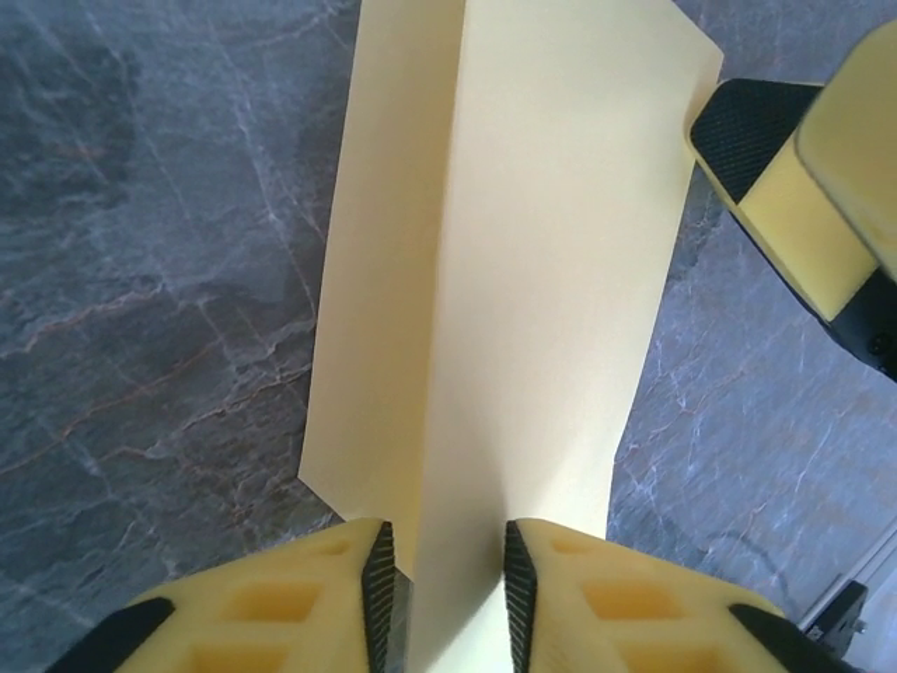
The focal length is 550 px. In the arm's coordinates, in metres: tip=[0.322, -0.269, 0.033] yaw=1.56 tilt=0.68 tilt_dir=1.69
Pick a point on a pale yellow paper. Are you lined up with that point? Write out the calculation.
Pale yellow paper: at (515, 167)
Going straight down, the gripper lands at: (440, 534)
Gap right in the picture ≈ 0.025 m
Gap up in the picture ≈ 0.059 m
Picture right, in the arm's axes = (cos(yaw), sin(yaw)) = (cos(1.56), sin(1.56)) = (0.011, 1.000)
Picture up, in the arm's axes = (-sin(yaw), cos(yaw)) = (-1.000, 0.011)
Move = gap right × picture right + gap up × picture up = 0.025 × (0.011, 1.000) + 0.059 × (-1.000, 0.011) = (-0.059, 0.026) m
Goal = tip + move = (0.322, -0.269) + (-0.059, 0.026) = (0.263, -0.243) m
Length of the move = √((-0.059)² + 0.026²) = 0.064 m
Lined up (within 0.02 m)? 0.064 ≥ 0.02, so no
